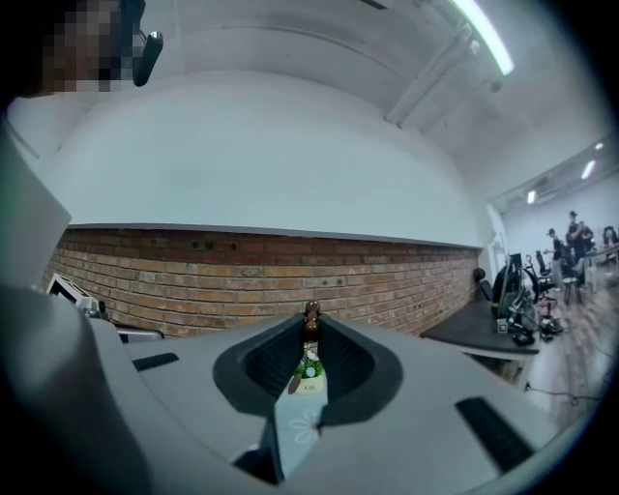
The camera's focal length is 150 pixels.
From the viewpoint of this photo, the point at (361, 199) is 74 centimeters away.
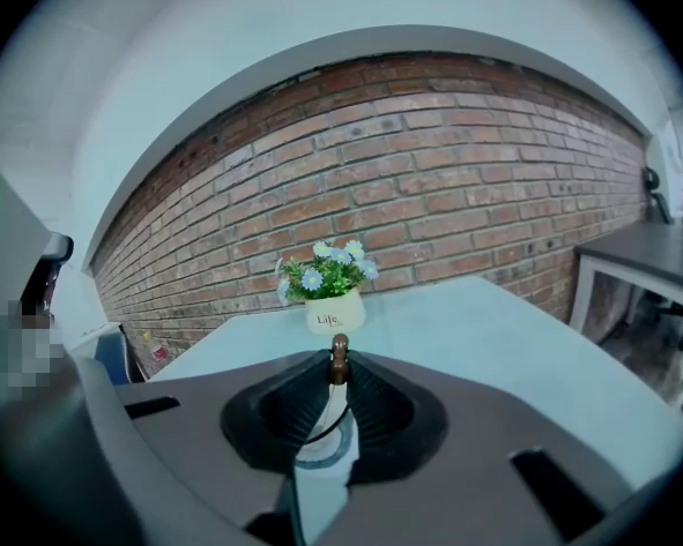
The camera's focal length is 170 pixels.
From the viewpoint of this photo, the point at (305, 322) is 42 centimeters away.
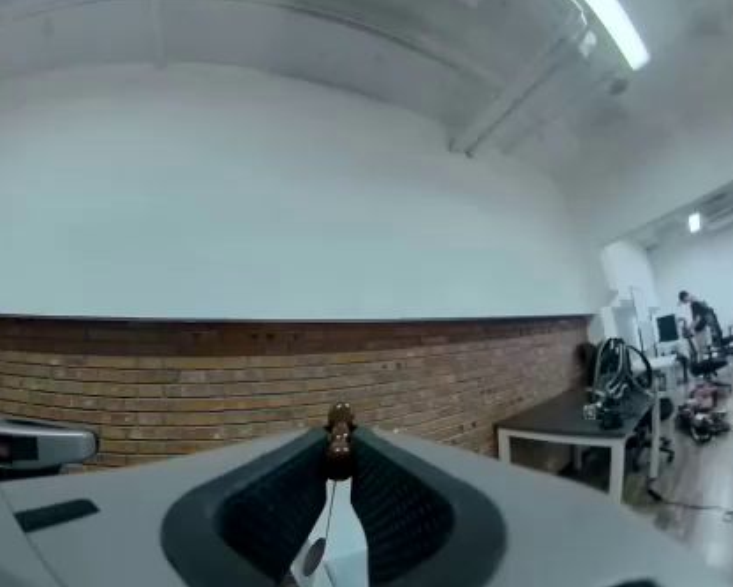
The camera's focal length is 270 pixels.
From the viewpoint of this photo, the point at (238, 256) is 103 centimeters away.
